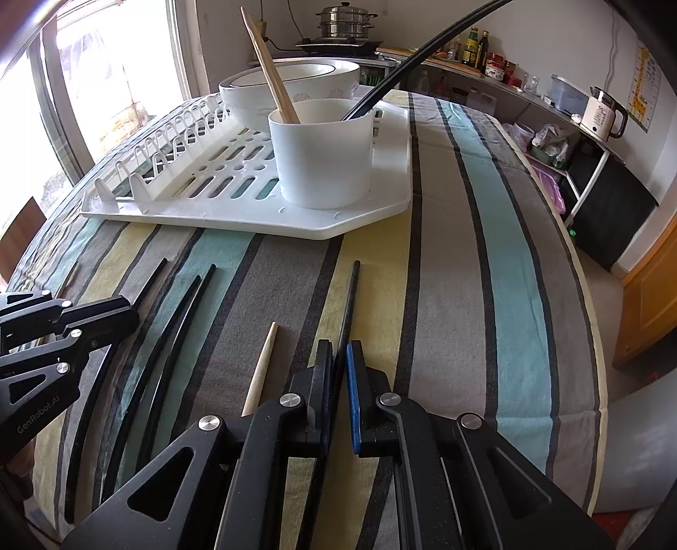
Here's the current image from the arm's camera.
What is the depth value of the spot at pixel (x=214, y=389)?
A) 0.239 meters
B) 0.114 meters
C) 0.026 meters
D) 0.055 meters
Answer: B
Tell me the distance from the viewpoint to the spot at pixel (x=524, y=309).
A) 0.263 meters
B) 0.140 meters
C) 0.039 meters
D) 0.074 meters
Answer: B
Which of the spot at pixel (x=123, y=349) or the spot at pixel (x=541, y=240) is the shorter distance from the camera?
A) the spot at pixel (x=123, y=349)
B) the spot at pixel (x=541, y=240)
Answer: A
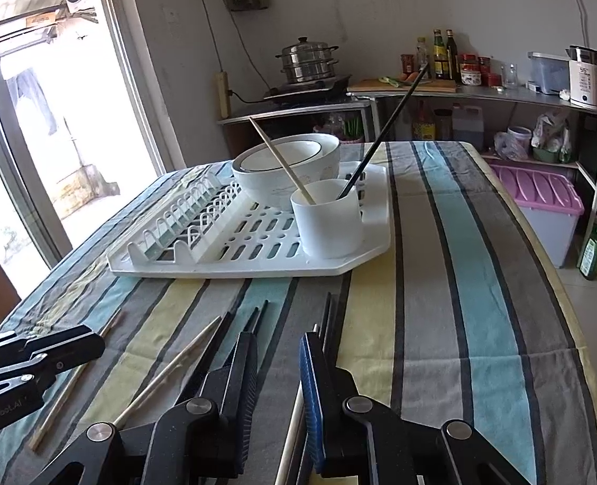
What is the depth value of the spot at pixel (x=96, y=438)?
A) 0.109 meters
B) 0.055 meters
C) 0.215 meters
D) 0.028 meters
Answer: B
Tell me the distance from the viewpoint to the spot at pixel (x=330, y=57).
A) 2.872 meters
B) 0.620 meters
C) 1.334 meters
Answer: C
Which of the spot at pixel (x=258, y=264) or the spot at pixel (x=104, y=13) is the shorter distance from the camera?
A) the spot at pixel (x=104, y=13)
B) the spot at pixel (x=258, y=264)
Answer: B
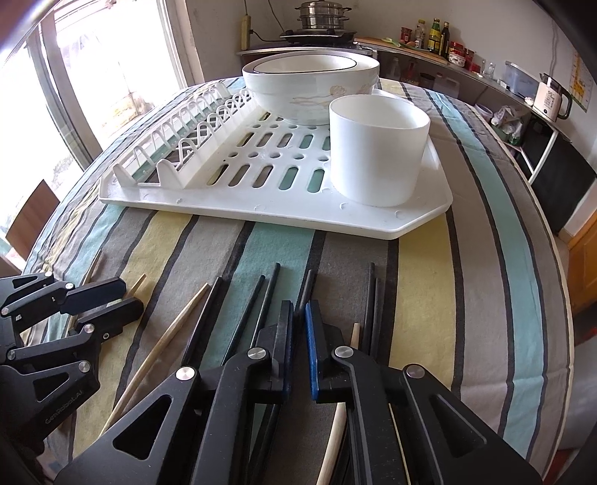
What is the depth value of the spot at pixel (x=183, y=82)?
A) 0.092 meters
B) 0.403 meters
C) 0.845 meters
D) 0.192 meters
Answer: C
Tell me the distance from the viewpoint to the spot at pixel (x=395, y=177).
A) 0.246 meters
B) 0.900 meters
C) 0.470 meters
D) 0.128 meters
Answer: D
Which of the spot at pixel (x=460, y=396) or the spot at pixel (x=137, y=171) is the shorter distance from the camera?
A) the spot at pixel (x=460, y=396)
B) the spot at pixel (x=137, y=171)
Answer: A
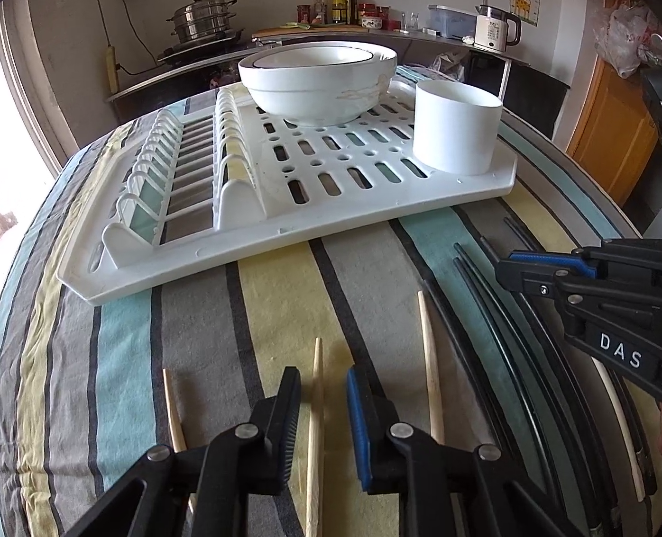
What is the depth value of the spot at pixel (x=465, y=90)?
A) 0.750 meters
B) 1.480 meters
C) 0.193 meters
D) 0.380 meters
Answer: C
Tell me the distance from the viewpoint to the spot at pixel (x=537, y=419).
A) 0.404 meters
B) 0.102 meters
C) 0.203 meters
Answer: B
Which of the spot at pixel (x=88, y=282) or the spot at pixel (x=88, y=168) is the shorter distance from the camera?
A) the spot at pixel (x=88, y=168)
B) the spot at pixel (x=88, y=282)
Answer: B
